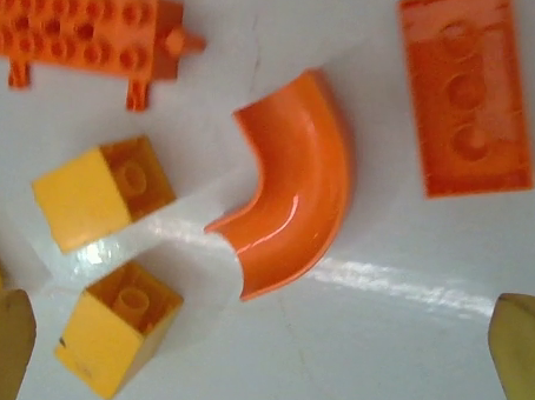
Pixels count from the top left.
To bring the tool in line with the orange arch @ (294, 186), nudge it right.
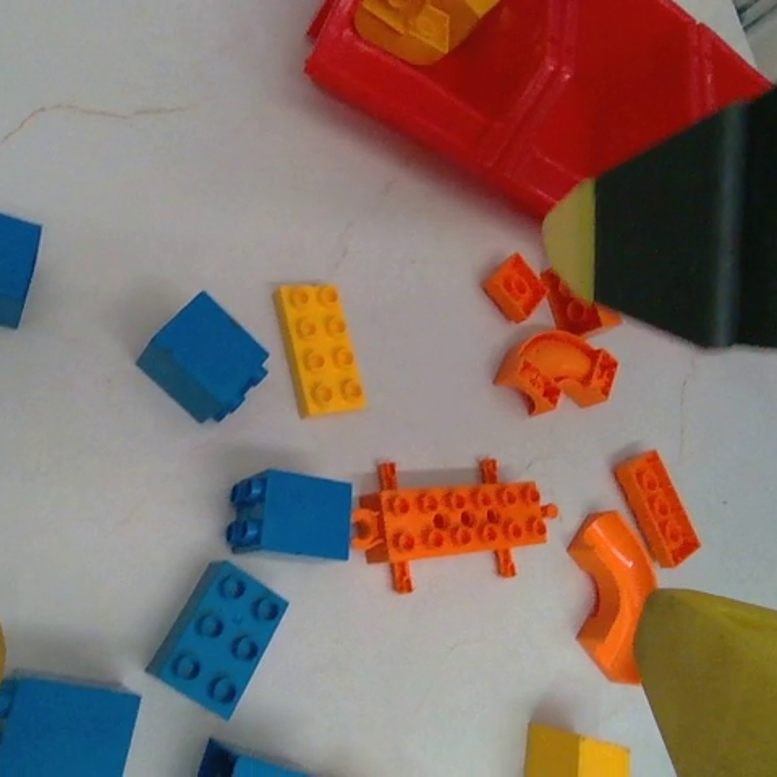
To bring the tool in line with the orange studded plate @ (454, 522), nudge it right.
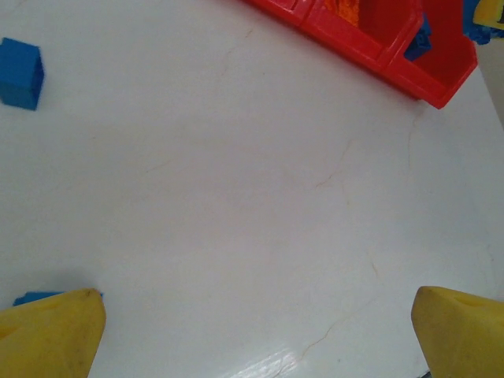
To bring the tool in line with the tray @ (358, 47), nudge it right.
